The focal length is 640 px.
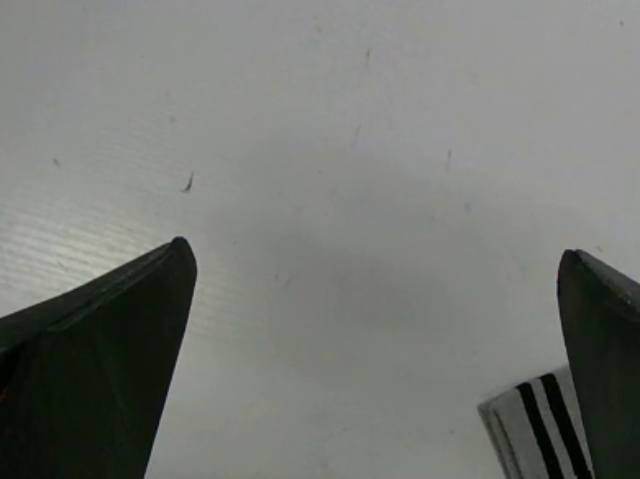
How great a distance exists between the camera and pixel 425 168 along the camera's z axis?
41.2 centimetres

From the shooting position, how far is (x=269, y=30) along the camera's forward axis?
1.333 ft

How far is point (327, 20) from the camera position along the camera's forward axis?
0.417 m

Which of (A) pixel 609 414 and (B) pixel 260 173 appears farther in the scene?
(B) pixel 260 173

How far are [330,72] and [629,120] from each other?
0.234m

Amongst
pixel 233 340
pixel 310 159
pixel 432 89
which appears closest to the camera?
pixel 233 340

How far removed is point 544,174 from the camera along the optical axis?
0.432 metres

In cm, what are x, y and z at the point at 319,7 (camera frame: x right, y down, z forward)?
(-0.1, -15.4, 41.8)

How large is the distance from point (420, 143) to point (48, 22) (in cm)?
23.2

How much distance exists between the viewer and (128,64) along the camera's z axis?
0.381 m

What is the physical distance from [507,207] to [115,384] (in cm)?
34.6

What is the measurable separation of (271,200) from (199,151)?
0.050 meters

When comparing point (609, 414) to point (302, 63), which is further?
point (302, 63)

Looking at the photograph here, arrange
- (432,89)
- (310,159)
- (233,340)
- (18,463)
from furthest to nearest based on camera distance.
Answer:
1. (432,89)
2. (310,159)
3. (233,340)
4. (18,463)

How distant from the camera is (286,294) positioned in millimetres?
375

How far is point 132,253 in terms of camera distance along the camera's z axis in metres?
0.361

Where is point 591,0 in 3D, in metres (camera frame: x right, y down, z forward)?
(0.215, -0.190, 0.475)

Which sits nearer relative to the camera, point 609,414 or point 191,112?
point 609,414

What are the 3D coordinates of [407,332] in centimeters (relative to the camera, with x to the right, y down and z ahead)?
(5.3, 5.5, 38.7)

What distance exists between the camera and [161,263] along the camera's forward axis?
0.135 metres

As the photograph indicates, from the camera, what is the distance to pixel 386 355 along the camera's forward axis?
0.381 meters

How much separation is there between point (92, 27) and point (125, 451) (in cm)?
32.0

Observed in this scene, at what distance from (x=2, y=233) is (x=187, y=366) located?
11.6 centimetres
